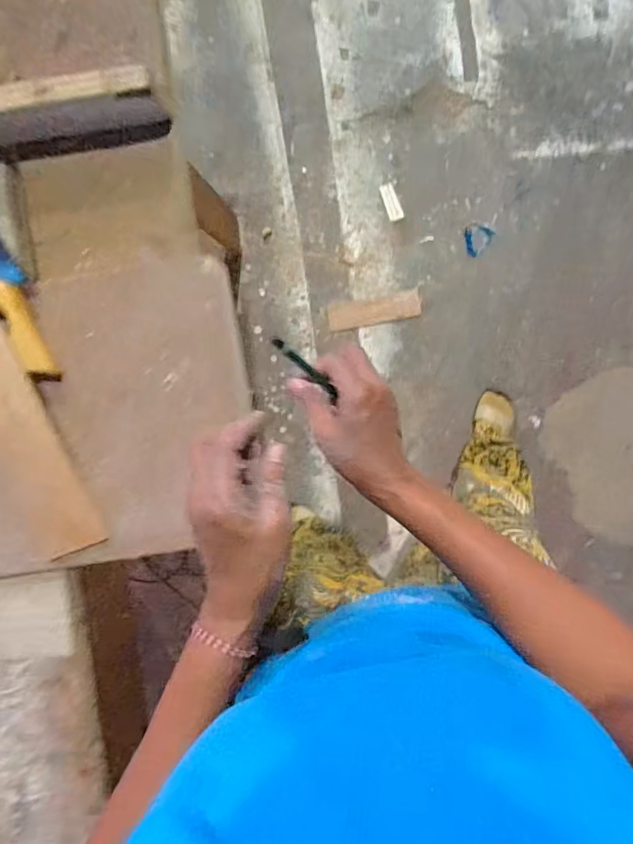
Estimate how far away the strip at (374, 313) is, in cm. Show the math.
Endpoints: (327, 319), (421, 302)
True size: about 21.5 cm
Size in pixels = sqrt((421 - 327)^2 + (319 - 302)^2) = 96 px
Focal length: about 510 px
Depth = focal length * true size / size in pixels = 510 * 21.5 / 96 = 114.2 cm
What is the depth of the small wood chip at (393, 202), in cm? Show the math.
Endpoints: (384, 183), (398, 221)
True size: about 9.0 cm
Size in pixels = sqrt((398 - 384)^2 + (221 - 183)^2) = 40 px
Depth = focal length * true size / size in pixels = 510 * 9.0 / 40 = 114.8 cm
